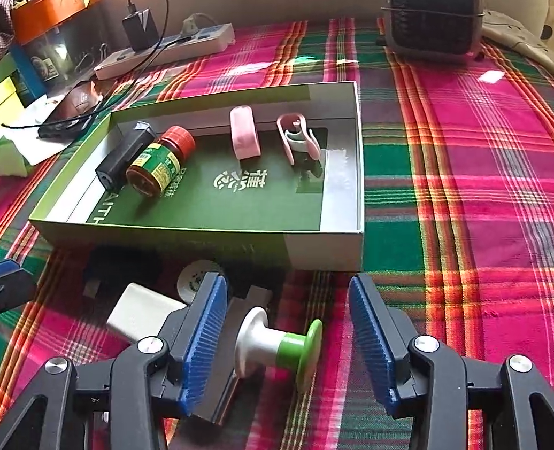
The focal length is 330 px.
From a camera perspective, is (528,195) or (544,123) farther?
(544,123)

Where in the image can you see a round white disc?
[199, 276]

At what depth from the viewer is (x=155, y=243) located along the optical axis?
181 millimetres

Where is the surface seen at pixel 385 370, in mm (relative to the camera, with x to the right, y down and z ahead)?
(27, 37, 74)

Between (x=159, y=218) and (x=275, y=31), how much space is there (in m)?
0.392

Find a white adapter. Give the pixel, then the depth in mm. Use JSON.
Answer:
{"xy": [143, 311], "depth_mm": 158}

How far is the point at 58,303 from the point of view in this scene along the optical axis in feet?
0.637

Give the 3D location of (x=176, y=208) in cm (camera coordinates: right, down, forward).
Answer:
(-7.3, -1.1, 23.0)

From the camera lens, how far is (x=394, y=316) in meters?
0.090

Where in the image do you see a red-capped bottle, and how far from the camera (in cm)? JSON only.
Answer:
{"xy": [161, 164], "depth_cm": 22.8}

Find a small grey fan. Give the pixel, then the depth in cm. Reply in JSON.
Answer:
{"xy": [434, 1], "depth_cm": 25.8}

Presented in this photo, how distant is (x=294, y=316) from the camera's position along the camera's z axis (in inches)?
6.48

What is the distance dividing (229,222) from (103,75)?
46.8cm

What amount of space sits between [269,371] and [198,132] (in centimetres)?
21.8

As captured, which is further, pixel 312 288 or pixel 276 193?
pixel 276 193

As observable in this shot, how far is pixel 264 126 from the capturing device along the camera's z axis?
26.8 centimetres

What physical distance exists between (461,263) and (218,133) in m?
0.219

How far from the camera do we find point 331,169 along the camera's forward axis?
0.225m

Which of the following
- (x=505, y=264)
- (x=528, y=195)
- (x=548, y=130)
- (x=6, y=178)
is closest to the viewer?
(x=505, y=264)

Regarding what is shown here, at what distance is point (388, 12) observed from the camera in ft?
0.974

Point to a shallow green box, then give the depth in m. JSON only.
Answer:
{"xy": [324, 252], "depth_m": 0.162}

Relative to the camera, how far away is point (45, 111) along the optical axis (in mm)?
361

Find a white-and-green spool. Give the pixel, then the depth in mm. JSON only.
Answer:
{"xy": [276, 348], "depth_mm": 130}
